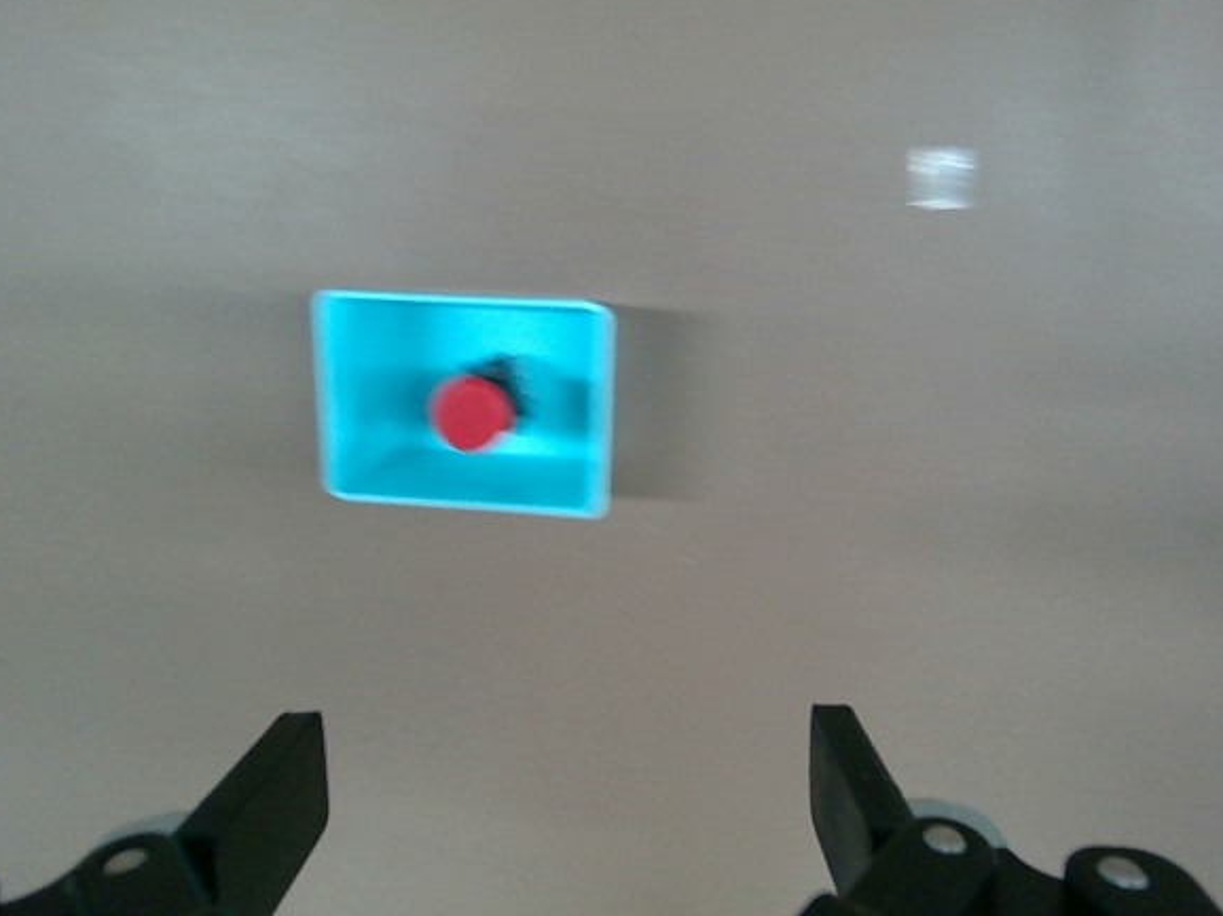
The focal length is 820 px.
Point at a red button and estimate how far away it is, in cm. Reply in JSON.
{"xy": [468, 413], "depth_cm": 40.0}
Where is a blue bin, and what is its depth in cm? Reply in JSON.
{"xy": [354, 422], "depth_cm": 44.1}
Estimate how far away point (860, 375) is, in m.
0.454
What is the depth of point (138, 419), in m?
0.500
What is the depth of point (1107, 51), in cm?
40.4
